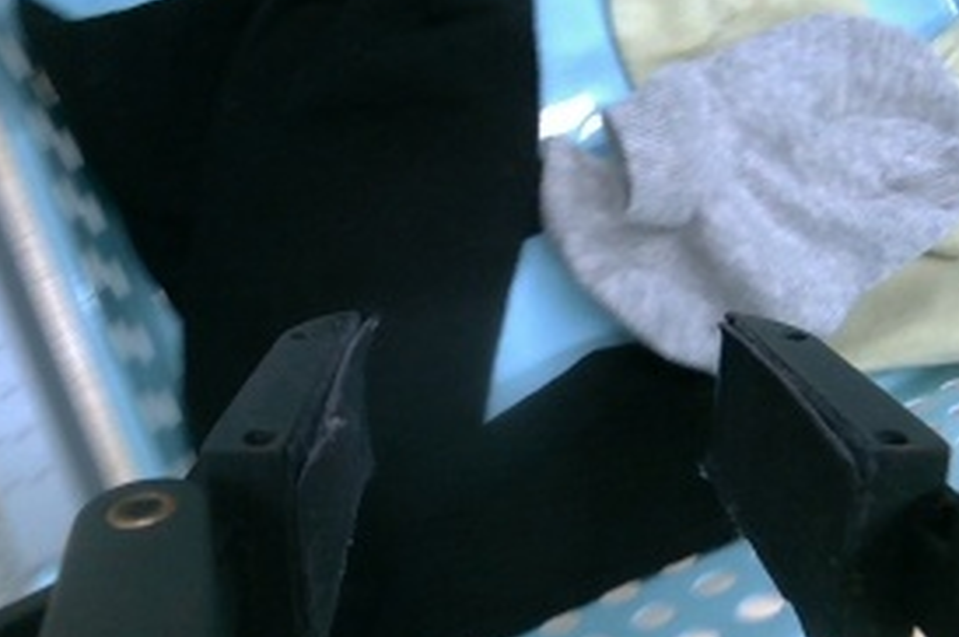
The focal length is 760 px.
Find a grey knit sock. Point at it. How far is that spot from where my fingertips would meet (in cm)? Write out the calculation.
Where the fingertips would meet: pixel (534, 372), depth ≈ 11.4 cm
Grey knit sock: pixel (792, 173), depth ≈ 20.4 cm
Forward = object depth − fingertip depth = 20.4 − 11.4 = 9.0 cm
Right of the fingertips ≈ 7.7 cm
Down from the fingertips ≈ -4.8 cm
Total distance = √(forward² + right² + down²) = √(9.0² + 7.7² + (-4.8)²) = 12.8 cm
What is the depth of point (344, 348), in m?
0.094
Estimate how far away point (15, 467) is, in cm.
10.2
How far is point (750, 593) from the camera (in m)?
0.146
